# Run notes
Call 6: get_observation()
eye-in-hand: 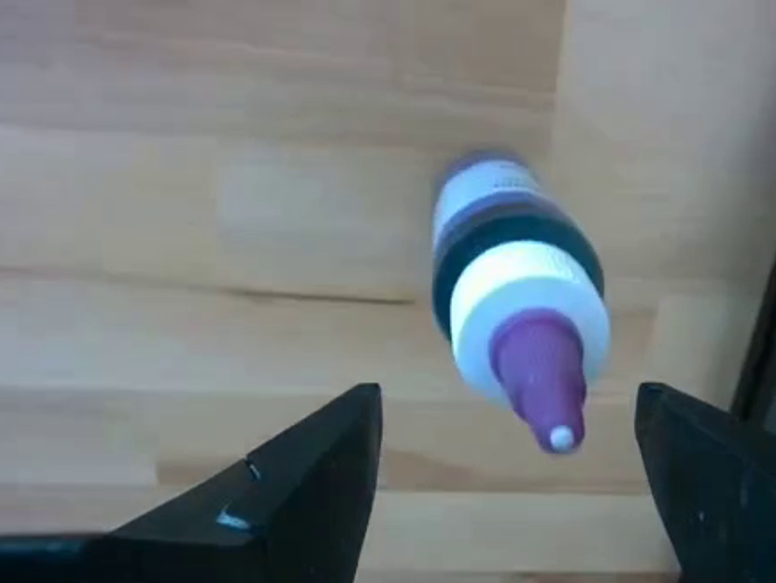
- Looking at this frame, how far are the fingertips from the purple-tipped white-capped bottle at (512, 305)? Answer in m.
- 0.026 m from the fingertips.
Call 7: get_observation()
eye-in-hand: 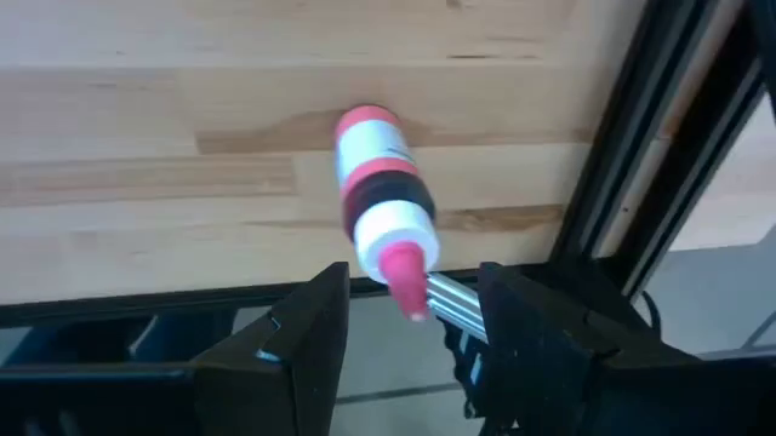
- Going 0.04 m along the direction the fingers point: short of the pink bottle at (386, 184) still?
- yep
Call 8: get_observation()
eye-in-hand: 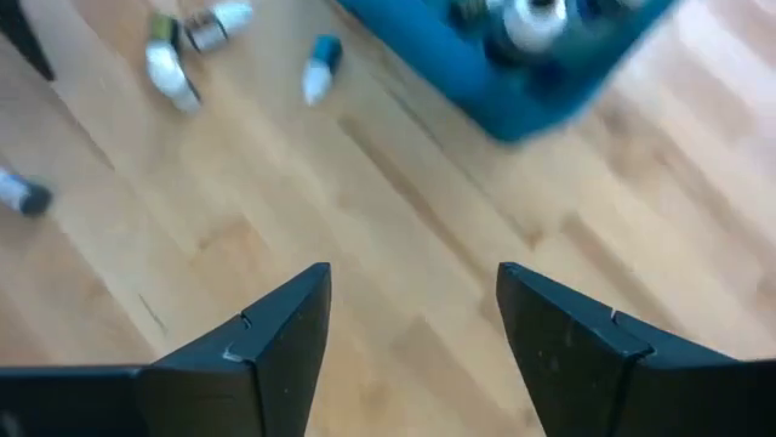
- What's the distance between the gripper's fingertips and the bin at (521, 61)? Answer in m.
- 0.166 m from the fingertips.
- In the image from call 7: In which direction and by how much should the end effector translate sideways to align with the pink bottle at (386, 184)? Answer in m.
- 0.011 m left, more or less.
